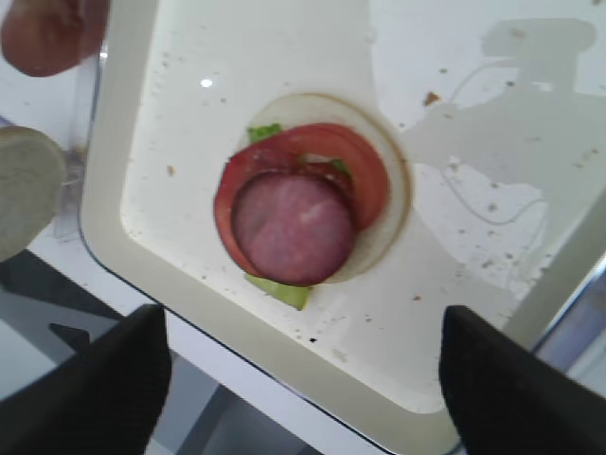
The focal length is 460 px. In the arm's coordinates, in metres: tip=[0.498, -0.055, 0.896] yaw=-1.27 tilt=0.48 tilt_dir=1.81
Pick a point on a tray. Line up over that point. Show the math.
Tray: at (502, 237)
Where the gripper would land: (418, 207)
Offset right in the image ≈ 0.037 m
Offset up in the image ≈ -0.008 m
Image right, in the arm's axes = (cos(yaw), sin(yaw)) = (cos(-1.27), sin(-1.27)) = (0.296, -0.955)
Image up, in the arm's axes = (-sin(yaw), cos(yaw)) = (0.955, 0.296)
Move = offset right × image right + offset up × image up = 0.037 × (0.296, -0.955) + (-0.008) × (0.955, 0.296) = (0.003, -0.038) m
New position = tip + move = (0.498, -0.055) + (0.003, -0.038) = (0.501, -0.093) m
Length of the move = √(0.003² + (-0.038)²) = 0.038 m
Lined up before the move (within 0.02 m)? 0.038 ≥ 0.02, so no
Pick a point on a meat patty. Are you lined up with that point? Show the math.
Meat patty: at (294, 223)
Where the gripper would land: (418, 207)
Offset right in the image ≈ -0.046 m
Offset up in the image ≈ -0.003 m
Image right, in the arm's axes = (cos(yaw), sin(yaw)) = (cos(-1.27), sin(-1.27)) = (0.296, -0.955)
Image up, in the arm's axes = (-sin(yaw), cos(yaw)) = (0.955, 0.296)
Move = offset right × image right + offset up × image up = -0.046 × (0.296, -0.955) + (-0.003) × (0.955, 0.296) = (-0.016, 0.043) m
New position = tip + move = (0.498, -0.055) + (-0.016, 0.043) = (0.482, -0.012) m
Length of the move = √((-0.016)² + 0.043²) = 0.046 m
Lined up (within 0.02 m)? 0.046 ≥ 0.02, so no
